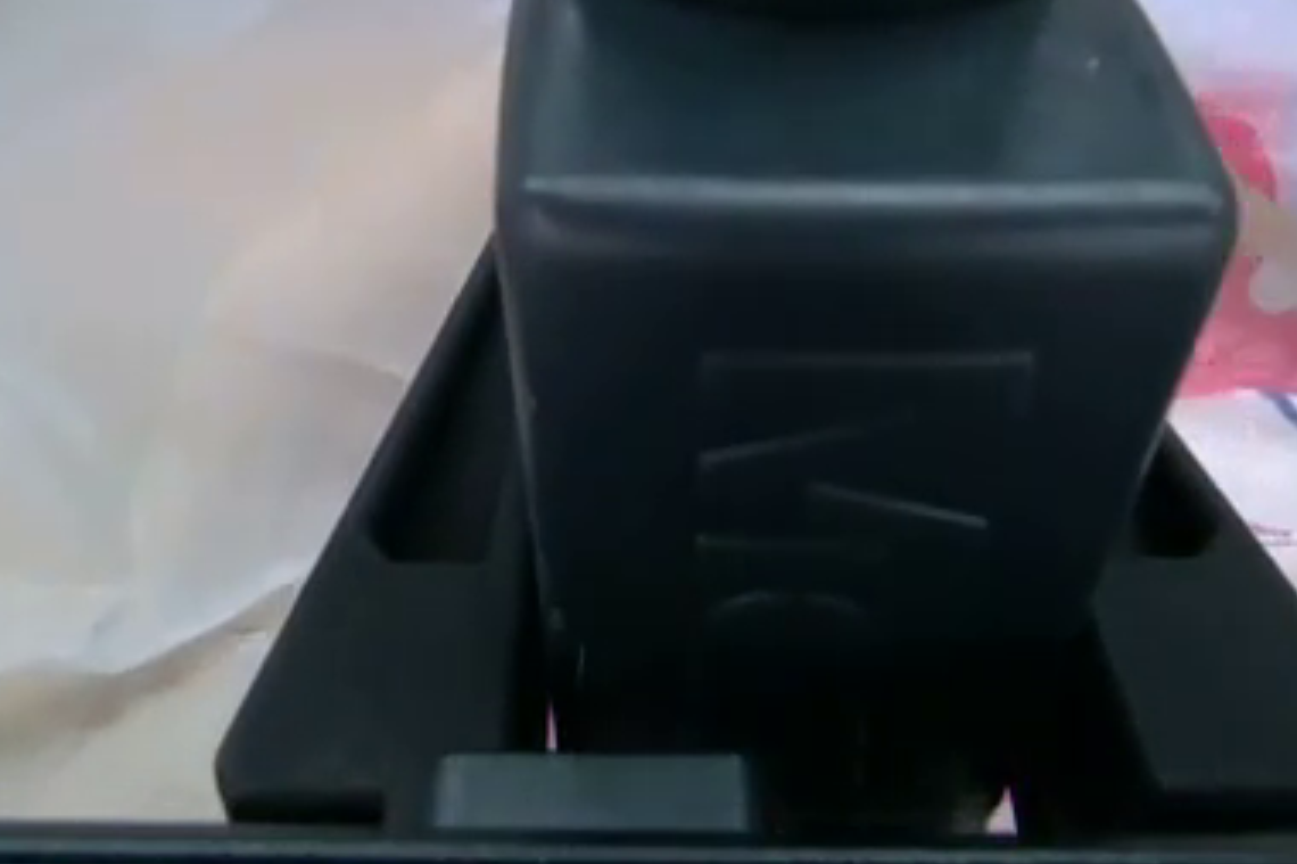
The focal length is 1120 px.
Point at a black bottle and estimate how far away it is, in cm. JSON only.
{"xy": [868, 206], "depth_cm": 5.3}
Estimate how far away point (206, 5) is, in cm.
14.7
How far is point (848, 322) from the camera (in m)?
0.06
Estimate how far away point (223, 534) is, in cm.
15.3
